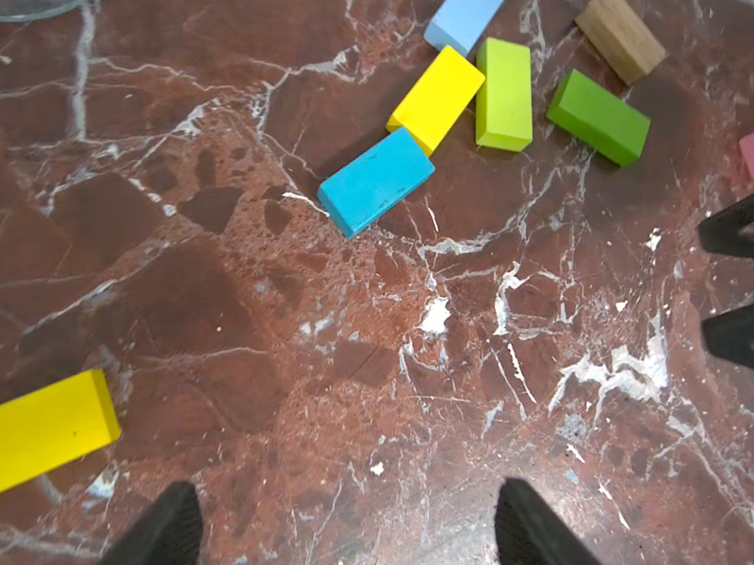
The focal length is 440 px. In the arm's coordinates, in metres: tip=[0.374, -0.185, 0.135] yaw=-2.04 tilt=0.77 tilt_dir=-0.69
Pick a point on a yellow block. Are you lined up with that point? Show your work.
Yellow block: pixel (452, 80)
Spot straight below the gripper: (295, 440)
Offset right in the image: about 0.085 m
Offset up in the image: about 0.187 m
Image right, in the arm's axes = (cos(yaw), sin(yaw)) = (cos(-2.04), sin(-2.04)) = (-0.452, -0.892)
Image up, in the arm's axes = (-sin(yaw), cos(yaw)) = (0.892, -0.452)
Move = offset right * image right + offset up * image up = 0.085 * (-0.452, -0.892) + 0.187 * (0.892, -0.452) = (0.128, -0.160) m
New position = tip + move = (0.374, -0.185) + (0.128, -0.160) = (0.502, -0.345) m
Distance to move = sqrt(0.128^2 + (-0.160)^2) = 0.205 m
Lined up (within 0.02 m)? 0.205 >= 0.02, so no
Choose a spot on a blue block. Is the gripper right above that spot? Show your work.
Blue block: pixel (391, 169)
Spot straight below the gripper: (295, 440)
Offset right in the image: about 0.046 m
Offset up in the image: about 0.130 m
Image right, in the arm's axes = (cos(yaw), sin(yaw)) = (cos(-2.04), sin(-2.04)) = (-0.452, -0.892)
Image up, in the arm's axes = (-sin(yaw), cos(yaw)) = (0.892, -0.452)
Move = offset right * image right + offset up * image up = 0.046 * (-0.452, -0.892) + 0.130 * (0.892, -0.452) = (0.095, -0.100) m
New position = tip + move = (0.374, -0.185) + (0.095, -0.100) = (0.469, -0.285) m
Distance to move = sqrt(0.095^2 + (-0.100)^2) = 0.138 m
Lined up (within 0.02 m)? 0.138 >= 0.02, so no
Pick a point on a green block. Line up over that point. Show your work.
Green block: pixel (587, 109)
Spot straight below the gripper: (295, 440)
Offset right in the image: about 0.174 m
Offset up in the image: about 0.180 m
Image right, in the arm's axes = (cos(yaw), sin(yaw)) = (cos(-2.04), sin(-2.04)) = (-0.452, -0.892)
Image up, in the arm's axes = (-sin(yaw), cos(yaw)) = (0.892, -0.452)
Move = offset right * image right + offset up * image up = 0.174 * (-0.452, -0.892) + 0.180 * (0.892, -0.452) = (0.082, -0.237) m
New position = tip + move = (0.374, -0.185) + (0.082, -0.237) = (0.456, -0.422) m
Distance to move = sqrt(0.082^2 + (-0.237)^2) = 0.251 m
Already lined up (within 0.02 m)? 0.251 >= 0.02, so no
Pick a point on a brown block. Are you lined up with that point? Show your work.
Brown block: pixel (608, 20)
Spot straight below the gripper: (295, 440)
Offset right in the image: about 0.200 m
Offset up in the image: about 0.246 m
Image right, in the arm's axes = (cos(yaw), sin(yaw)) = (cos(-2.04), sin(-2.04)) = (-0.452, -0.892)
Image up, in the arm's axes = (-sin(yaw), cos(yaw)) = (0.892, -0.452)
Move = offset right * image right + offset up * image up = 0.200 * (-0.452, -0.892) + 0.246 * (0.892, -0.452) = (0.129, -0.290) m
New position = tip + move = (0.374, -0.185) + (0.129, -0.290) = (0.503, -0.475) m
Distance to move = sqrt(0.129^2 + (-0.290)^2) = 0.317 m
Lined up (within 0.02 m)? 0.317 >= 0.02, so no
